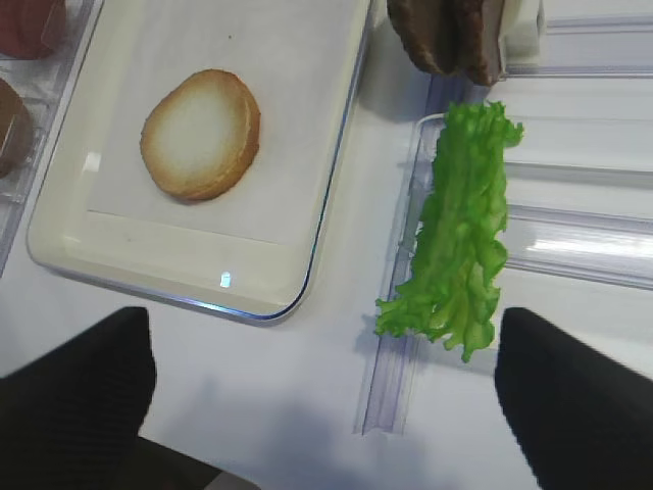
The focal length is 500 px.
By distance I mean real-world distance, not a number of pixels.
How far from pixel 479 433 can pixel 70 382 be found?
22.6 centimetres

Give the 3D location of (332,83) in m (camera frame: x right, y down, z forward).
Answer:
(0.002, -0.101, 0.343)

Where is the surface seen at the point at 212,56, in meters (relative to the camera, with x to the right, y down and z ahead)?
(-0.091, -0.135, 0.392)

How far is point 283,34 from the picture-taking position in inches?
14.59

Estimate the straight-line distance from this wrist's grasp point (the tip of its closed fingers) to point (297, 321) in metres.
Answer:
0.196

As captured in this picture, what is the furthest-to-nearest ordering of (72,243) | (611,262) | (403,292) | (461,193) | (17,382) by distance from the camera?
(72,243) > (611,262) > (403,292) > (461,193) > (17,382)

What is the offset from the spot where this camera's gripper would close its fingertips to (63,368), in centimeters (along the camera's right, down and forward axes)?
(-4.6, -0.1, -3.5)

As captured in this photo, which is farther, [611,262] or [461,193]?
[611,262]

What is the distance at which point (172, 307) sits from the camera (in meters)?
0.355

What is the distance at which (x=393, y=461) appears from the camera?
0.894 ft

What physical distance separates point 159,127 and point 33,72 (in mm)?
202

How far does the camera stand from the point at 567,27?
11.47 inches

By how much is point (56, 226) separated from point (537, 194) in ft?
1.186

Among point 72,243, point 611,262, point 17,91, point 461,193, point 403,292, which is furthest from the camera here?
point 17,91

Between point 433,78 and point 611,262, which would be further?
point 433,78

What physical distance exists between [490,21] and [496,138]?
0.082m

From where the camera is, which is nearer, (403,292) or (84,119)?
(403,292)

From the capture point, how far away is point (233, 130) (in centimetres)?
34.7

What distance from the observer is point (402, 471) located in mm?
270

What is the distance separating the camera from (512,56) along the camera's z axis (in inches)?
11.31

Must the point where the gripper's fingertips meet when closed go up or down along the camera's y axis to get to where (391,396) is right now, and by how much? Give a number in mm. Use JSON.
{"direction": "down", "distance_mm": 69}

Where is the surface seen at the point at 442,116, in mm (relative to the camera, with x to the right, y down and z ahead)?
(70, -70, 309)

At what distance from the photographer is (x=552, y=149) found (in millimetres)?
278

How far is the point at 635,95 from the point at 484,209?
153mm

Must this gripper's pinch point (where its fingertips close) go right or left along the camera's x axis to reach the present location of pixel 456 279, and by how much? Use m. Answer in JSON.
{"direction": "right", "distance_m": 0.050}

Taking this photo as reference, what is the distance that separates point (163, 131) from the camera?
1.216 feet

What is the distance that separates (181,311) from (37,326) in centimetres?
14.1
